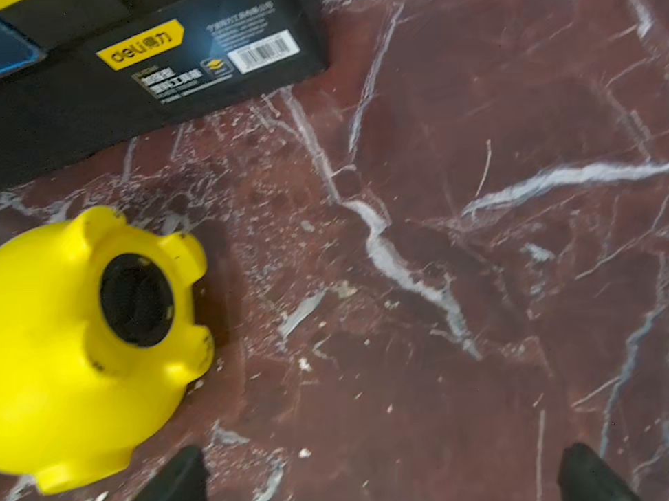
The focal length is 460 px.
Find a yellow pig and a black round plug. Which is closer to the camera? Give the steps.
Yellow pig: at (46, 355), depth ~ 19.1 cm
Black round plug: at (134, 300), depth ~ 22.7 cm
Compare the depths: 19.1 < 22.7
Closer: yellow pig
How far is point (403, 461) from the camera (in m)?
0.223
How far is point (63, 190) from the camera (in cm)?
35.8
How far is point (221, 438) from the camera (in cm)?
25.1
